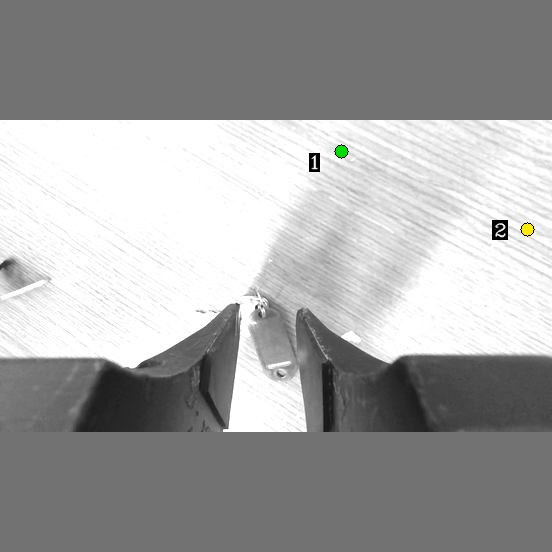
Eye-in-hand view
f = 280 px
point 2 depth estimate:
131 millimetres.
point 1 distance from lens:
144 millimetres.
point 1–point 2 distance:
96 millimetres.
